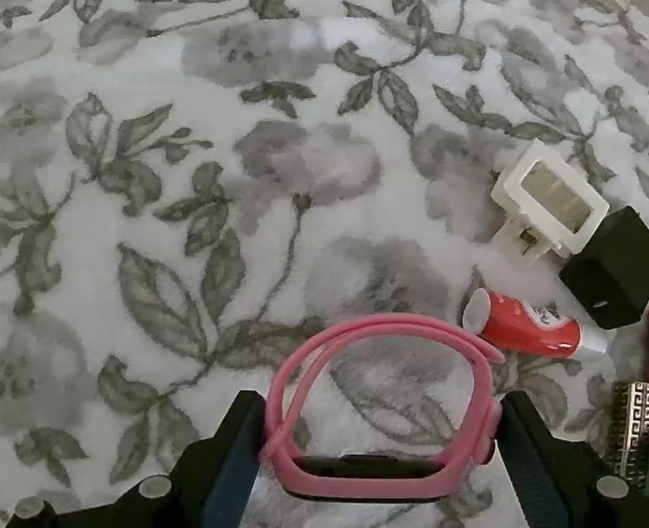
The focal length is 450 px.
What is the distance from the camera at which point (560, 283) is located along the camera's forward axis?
204mm

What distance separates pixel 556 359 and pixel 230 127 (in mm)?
193

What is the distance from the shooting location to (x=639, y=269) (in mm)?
182

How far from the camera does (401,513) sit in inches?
6.50

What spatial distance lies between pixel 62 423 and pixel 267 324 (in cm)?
10.0

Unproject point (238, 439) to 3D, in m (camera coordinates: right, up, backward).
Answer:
(-0.021, -0.040, -0.098)

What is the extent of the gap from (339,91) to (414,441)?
171mm

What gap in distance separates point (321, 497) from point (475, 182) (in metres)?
0.168

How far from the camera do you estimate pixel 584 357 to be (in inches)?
7.38

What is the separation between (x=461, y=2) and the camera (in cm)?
25.2

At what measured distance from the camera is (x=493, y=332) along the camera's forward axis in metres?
0.173

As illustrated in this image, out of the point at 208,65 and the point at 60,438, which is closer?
the point at 60,438

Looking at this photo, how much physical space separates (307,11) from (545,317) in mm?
209

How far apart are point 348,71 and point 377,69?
16 millimetres

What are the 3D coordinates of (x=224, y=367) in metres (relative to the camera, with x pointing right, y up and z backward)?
(-0.041, -0.041, -0.175)

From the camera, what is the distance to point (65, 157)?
0.625 feet

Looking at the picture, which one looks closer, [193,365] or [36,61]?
[193,365]

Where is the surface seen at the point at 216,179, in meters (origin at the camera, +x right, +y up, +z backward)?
(-0.049, 0.038, -0.197)

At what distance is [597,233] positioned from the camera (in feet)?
0.627

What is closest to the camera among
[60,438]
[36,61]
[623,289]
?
[60,438]

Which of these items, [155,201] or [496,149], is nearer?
[155,201]

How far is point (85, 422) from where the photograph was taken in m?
0.160

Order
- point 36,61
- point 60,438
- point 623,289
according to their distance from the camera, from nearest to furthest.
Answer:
point 60,438, point 623,289, point 36,61
